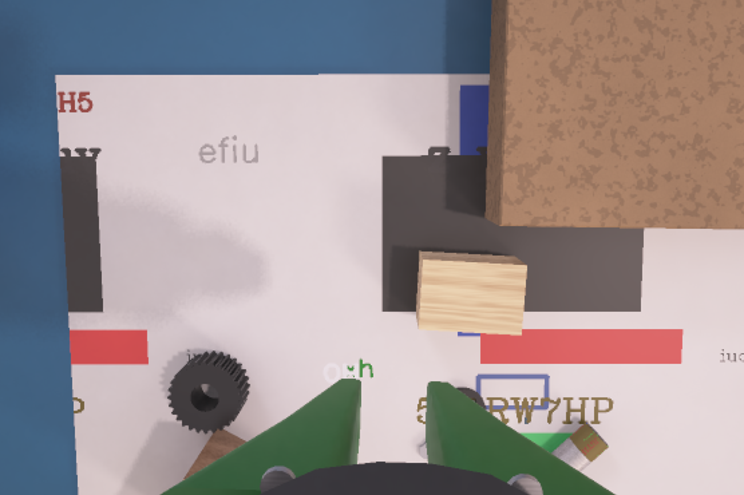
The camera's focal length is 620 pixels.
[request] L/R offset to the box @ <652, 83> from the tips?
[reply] right 10.2 centimetres
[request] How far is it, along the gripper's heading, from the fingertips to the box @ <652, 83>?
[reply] 9.6 centimetres
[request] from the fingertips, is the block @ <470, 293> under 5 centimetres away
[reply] no
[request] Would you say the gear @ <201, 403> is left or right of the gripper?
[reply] left
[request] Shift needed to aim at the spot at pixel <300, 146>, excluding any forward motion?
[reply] left 4.2 centimetres, then up 6.7 centimetres
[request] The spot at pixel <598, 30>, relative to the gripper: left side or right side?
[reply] right
